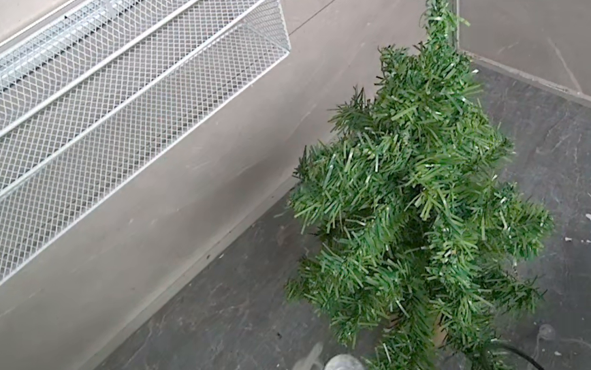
Query: Estimate the distance from the camera to point (587, 299).
(A) 0.363 m
(B) 0.927 m
(C) 0.580 m
Result: C
Query: What's the straight distance from point (374, 304) over to point (510, 326)?
(A) 0.423 m
(B) 0.158 m
(C) 0.097 m
(D) 0.258 m
Result: D
Query: Now find how far point (126, 336) is from point (283, 309).
(A) 0.127 m
(B) 0.255 m
Result: B
Query: What depth does the camera see point (372, 1) at?
(A) 0.190 m
(B) 0.385 m
(C) 0.779 m
Result: C
Query: From where the camera stands, is point (510, 326) or point (330, 187) closer?
(A) point (510, 326)
(B) point (330, 187)
Result: B
Query: Could you estimate how far point (374, 304) is from the camera?
(A) 0.431 m
(B) 0.642 m
(C) 0.290 m
Result: A
Query: Along the viewing direction, how far away is point (126, 336)?
(A) 0.725 m
(B) 0.374 m
(C) 0.193 m
(D) 0.100 m
Result: A
